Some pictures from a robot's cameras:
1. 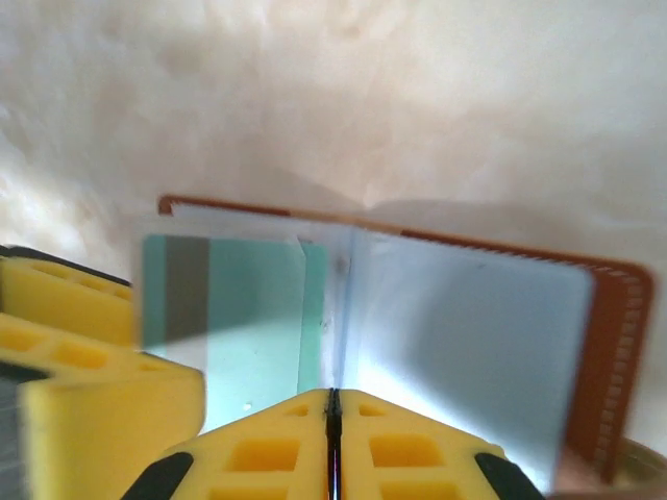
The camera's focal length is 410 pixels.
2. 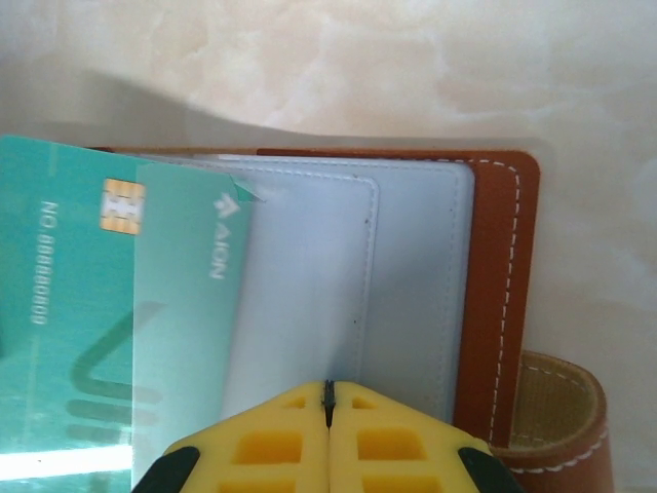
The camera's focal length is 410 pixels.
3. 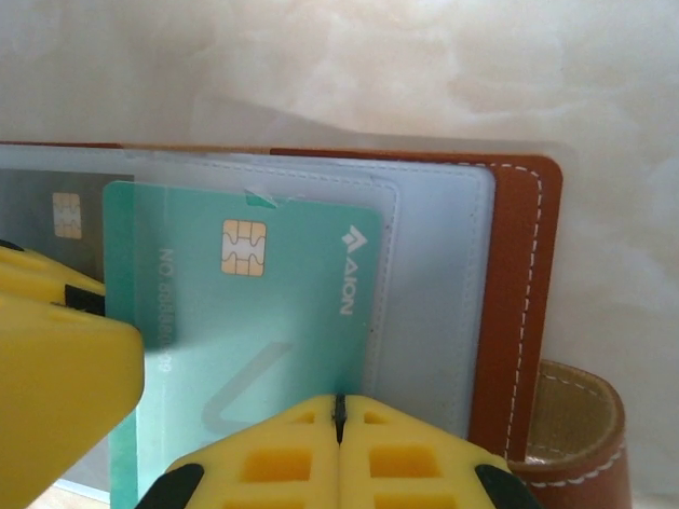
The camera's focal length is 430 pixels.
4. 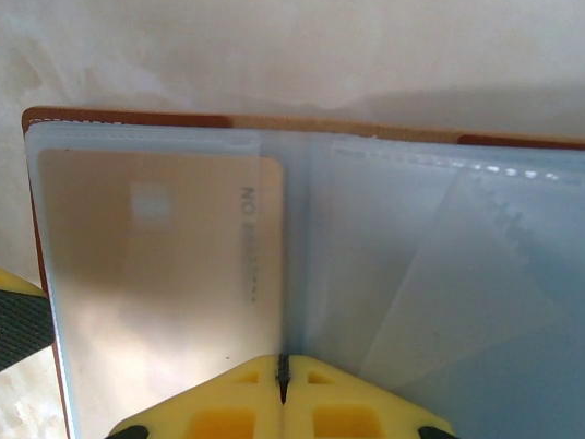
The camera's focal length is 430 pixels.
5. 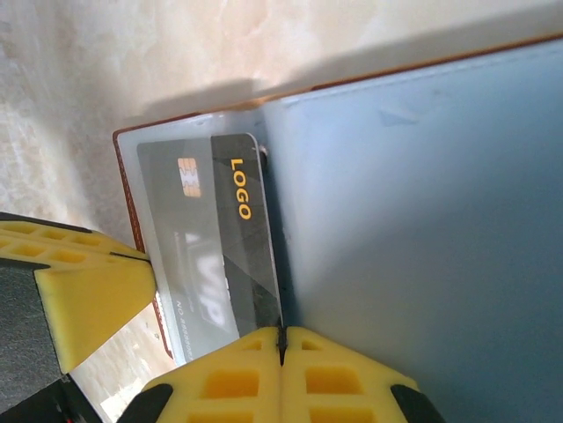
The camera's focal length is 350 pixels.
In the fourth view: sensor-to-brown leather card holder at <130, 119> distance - 100 mm
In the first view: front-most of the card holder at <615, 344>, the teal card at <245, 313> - The card holder
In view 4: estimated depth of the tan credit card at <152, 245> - 91 mm
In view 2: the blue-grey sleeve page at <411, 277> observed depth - 81 mm
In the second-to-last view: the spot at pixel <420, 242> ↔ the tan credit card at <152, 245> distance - 55 mm
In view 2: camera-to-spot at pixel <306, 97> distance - 91 mm
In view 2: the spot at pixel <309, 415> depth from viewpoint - 74 mm
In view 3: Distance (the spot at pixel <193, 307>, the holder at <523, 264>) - 68 mm
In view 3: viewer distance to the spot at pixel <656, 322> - 80 mm
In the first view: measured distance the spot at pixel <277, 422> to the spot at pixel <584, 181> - 93 mm
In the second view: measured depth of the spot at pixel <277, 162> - 85 mm
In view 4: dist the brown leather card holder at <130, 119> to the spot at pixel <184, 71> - 19 mm
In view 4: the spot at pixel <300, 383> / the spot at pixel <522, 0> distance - 72 mm
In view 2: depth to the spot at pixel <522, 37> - 76 mm
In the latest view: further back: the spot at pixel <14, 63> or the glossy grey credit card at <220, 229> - The spot at pixel <14, 63>
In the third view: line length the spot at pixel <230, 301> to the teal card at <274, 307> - 10 mm
